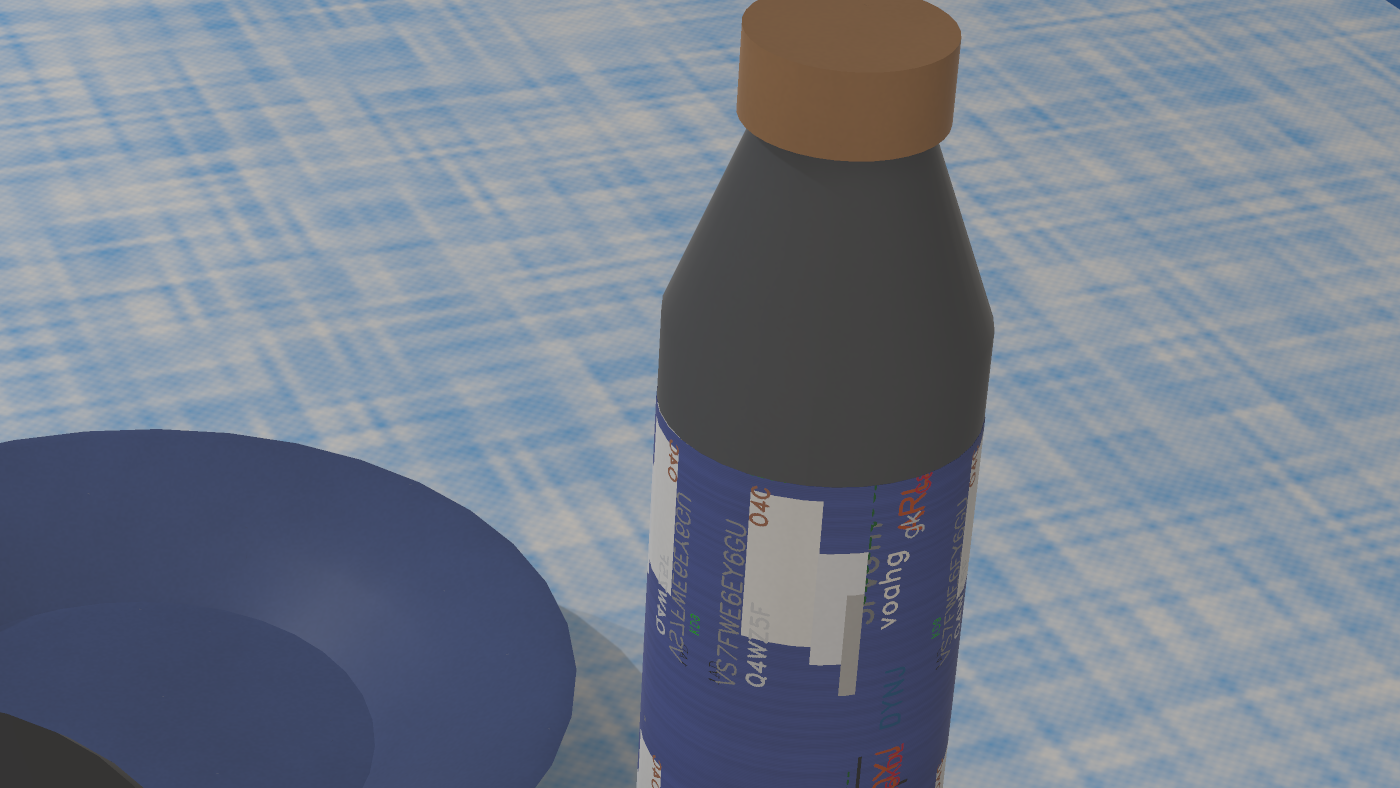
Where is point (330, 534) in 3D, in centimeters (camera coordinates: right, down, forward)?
(-6.6, 2.5, 53.3)

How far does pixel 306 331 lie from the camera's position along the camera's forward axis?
0.624 meters

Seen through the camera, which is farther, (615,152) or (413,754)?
(615,152)

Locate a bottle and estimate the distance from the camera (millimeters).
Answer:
(818, 421), 411 millimeters

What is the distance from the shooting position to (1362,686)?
532 mm

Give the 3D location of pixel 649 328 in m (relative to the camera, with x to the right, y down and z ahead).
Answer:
(-0.011, -0.014, 0.632)

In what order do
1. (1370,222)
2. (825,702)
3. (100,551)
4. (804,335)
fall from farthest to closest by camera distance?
(1370,222) → (100,551) → (825,702) → (804,335)

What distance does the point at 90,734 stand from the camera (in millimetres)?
495

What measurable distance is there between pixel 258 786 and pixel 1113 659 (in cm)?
15.5

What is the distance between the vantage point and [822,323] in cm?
40.7

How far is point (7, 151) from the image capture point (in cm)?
68.9

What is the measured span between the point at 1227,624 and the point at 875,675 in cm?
13.3

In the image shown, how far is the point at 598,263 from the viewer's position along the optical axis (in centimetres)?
65.6

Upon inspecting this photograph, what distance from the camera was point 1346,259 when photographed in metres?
0.677

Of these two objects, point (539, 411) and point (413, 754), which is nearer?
point (413, 754)

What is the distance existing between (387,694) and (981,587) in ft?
0.382

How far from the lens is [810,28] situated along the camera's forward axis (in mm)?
406

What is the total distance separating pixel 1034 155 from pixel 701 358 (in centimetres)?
31.5
